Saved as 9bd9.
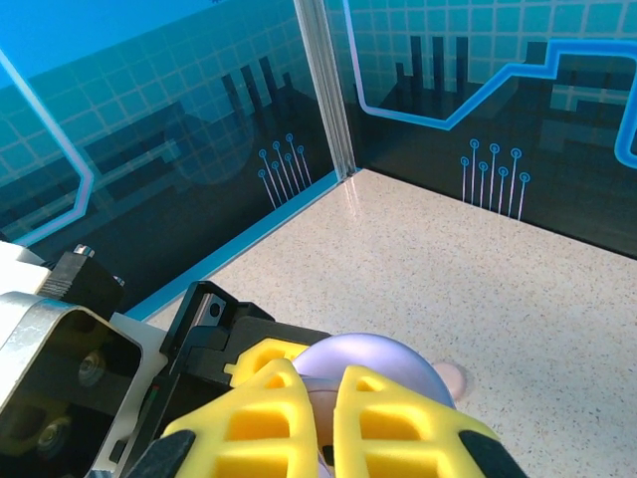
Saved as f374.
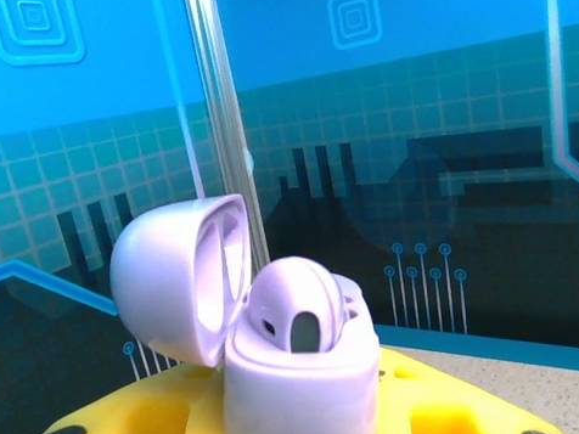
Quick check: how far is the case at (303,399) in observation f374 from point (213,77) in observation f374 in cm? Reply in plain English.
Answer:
Between the case at (303,399) in observation f374 and point (213,77) in observation f374, the distance is 78.7 cm.
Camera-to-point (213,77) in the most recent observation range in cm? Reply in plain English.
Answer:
The camera sees point (213,77) in the most recent observation at a depth of 78.7 cm.
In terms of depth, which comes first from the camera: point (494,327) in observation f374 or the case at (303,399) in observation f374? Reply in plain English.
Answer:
In the depth comparison of point (494,327) in observation f374 and the case at (303,399) in observation f374, the closer one is the case at (303,399) in observation f374.
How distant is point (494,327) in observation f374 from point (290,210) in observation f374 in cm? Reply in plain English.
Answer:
The straight-line distance between point (290,210) in observation f374 and point (494,327) in observation f374 is 36.8 cm.
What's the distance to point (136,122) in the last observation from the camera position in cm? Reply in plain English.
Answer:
Relative to the camera, point (136,122) in the last observation sits at a depth of 68.9 cm.
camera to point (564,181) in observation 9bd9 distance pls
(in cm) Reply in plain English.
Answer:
The camera sees point (564,181) in observation 9bd9 at a depth of 58.4 cm.
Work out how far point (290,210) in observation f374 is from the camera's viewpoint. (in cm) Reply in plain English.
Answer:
The camera sees point (290,210) in observation f374 at a depth of 81.9 cm.
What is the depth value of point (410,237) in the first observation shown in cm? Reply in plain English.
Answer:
From the lens, point (410,237) in the first observation shown is about 71.1 cm away.
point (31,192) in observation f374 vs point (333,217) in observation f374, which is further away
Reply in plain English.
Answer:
Of point (31,192) in observation f374 and point (333,217) in observation f374, the one farther from the camera is point (333,217) in observation f374.
